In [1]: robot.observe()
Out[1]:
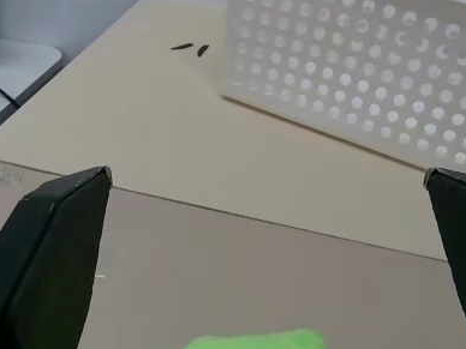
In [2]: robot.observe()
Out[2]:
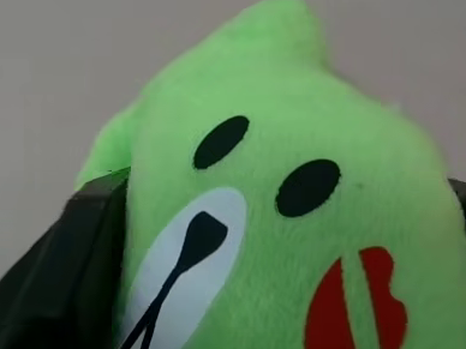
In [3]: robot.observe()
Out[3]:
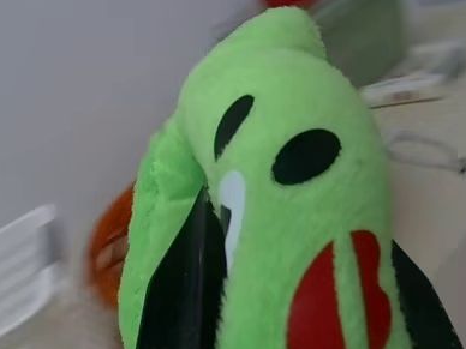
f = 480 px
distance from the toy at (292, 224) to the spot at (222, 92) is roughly 1.0 in
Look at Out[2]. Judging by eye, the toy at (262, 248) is 2.6 in from the camera.
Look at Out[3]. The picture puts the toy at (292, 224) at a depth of 2.3 in.
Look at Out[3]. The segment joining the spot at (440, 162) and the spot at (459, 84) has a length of 6.6 in.
